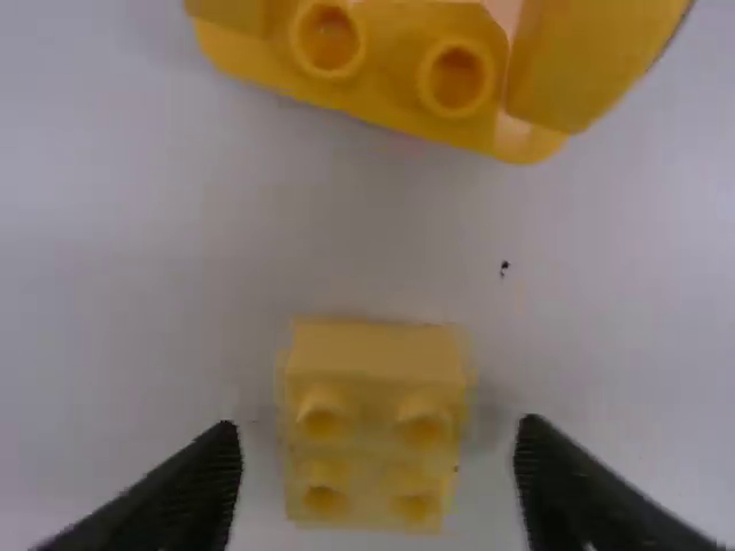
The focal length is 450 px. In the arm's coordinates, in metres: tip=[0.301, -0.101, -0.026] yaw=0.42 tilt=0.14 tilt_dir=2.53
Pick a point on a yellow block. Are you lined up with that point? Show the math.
Yellow block: pixel (373, 431)
Going straight down, the gripper lands at: (379, 442)
Error right in the image ≈ 0.000 m
Error up in the image ≈ 0.013 m
Image right, in the arm's axes = (cos(yaw), sin(yaw)) = (cos(0.42), sin(0.42)) = (0.913, 0.408)
Image up, in the arm's axes = (-sin(yaw), cos(yaw)) = (-0.408, 0.913)
Move = error right × image right + error up × image up = 0.000 × (0.913, 0.408) + 0.013 × (-0.408, 0.913) = (-0.005, 0.012) m
New position = tip + move = (0.301, -0.101) + (-0.005, 0.012) = (0.296, -0.089) m
Length of the move = √((-0.005)² + 0.012²) = 0.013 m
Lined up (within 0.02 m)? 0.013 < 0.02, so yes
